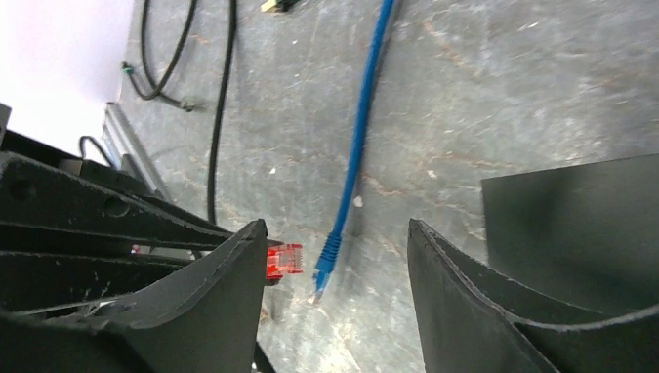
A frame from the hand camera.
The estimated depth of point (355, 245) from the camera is 24.8cm.
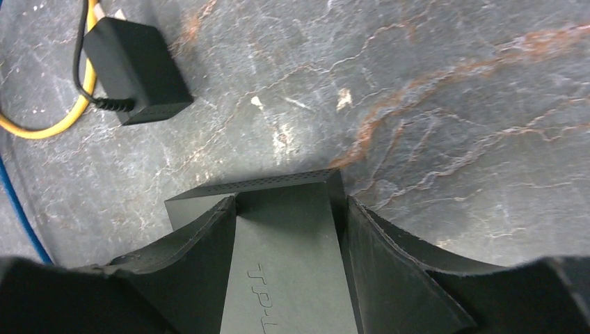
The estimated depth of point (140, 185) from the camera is 21.3cm.
